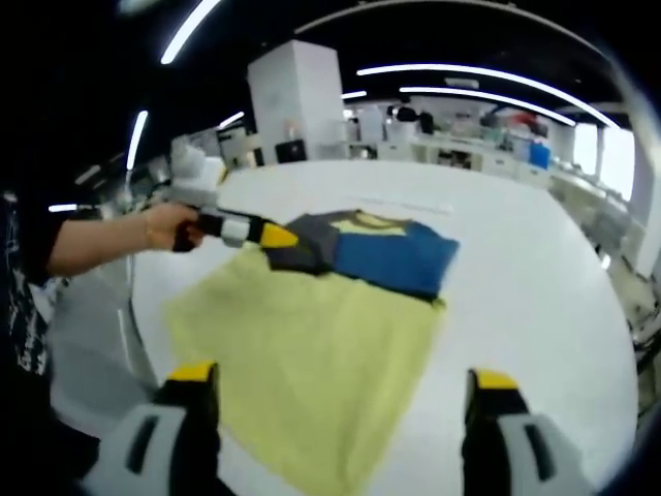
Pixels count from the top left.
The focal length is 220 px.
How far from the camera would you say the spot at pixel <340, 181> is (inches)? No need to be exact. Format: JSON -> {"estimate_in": 29}
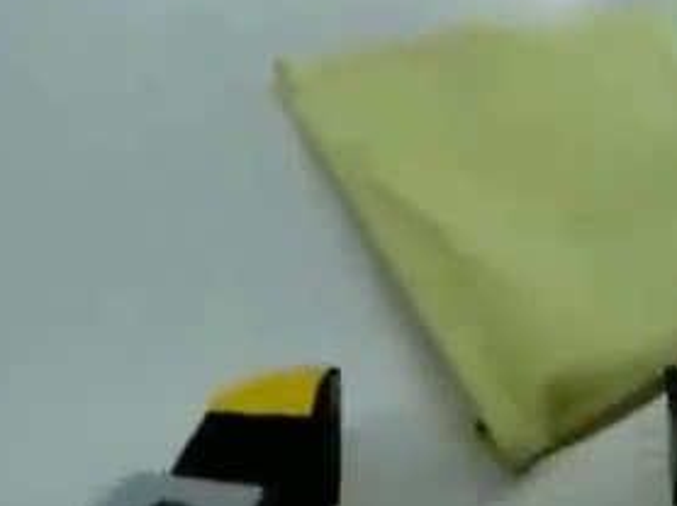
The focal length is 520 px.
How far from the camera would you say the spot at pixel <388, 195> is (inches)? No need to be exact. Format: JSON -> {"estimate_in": 8}
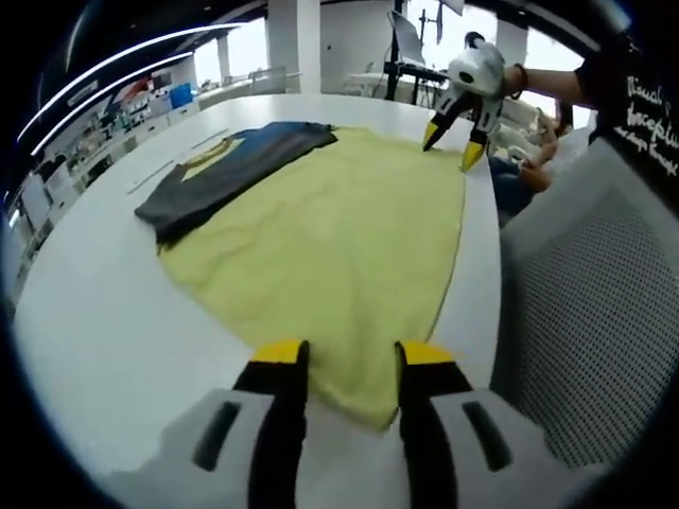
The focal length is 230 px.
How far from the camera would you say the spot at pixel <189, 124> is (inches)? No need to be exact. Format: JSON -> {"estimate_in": 23}
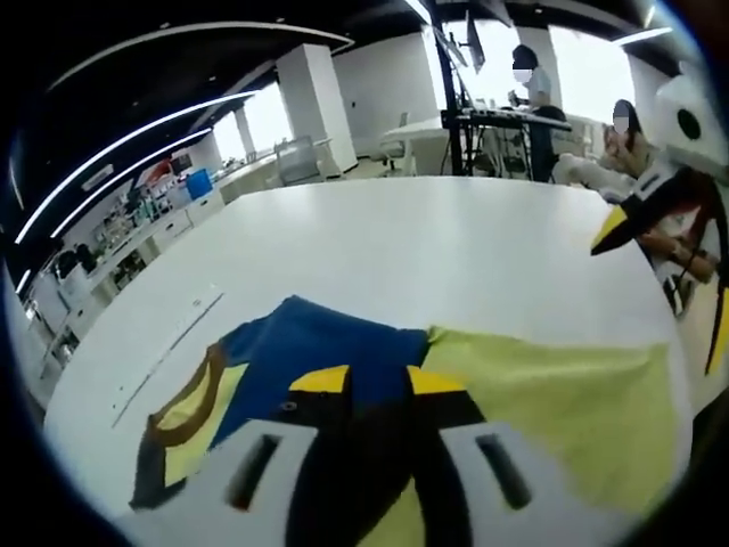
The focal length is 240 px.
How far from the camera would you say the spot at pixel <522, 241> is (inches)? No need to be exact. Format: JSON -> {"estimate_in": 10}
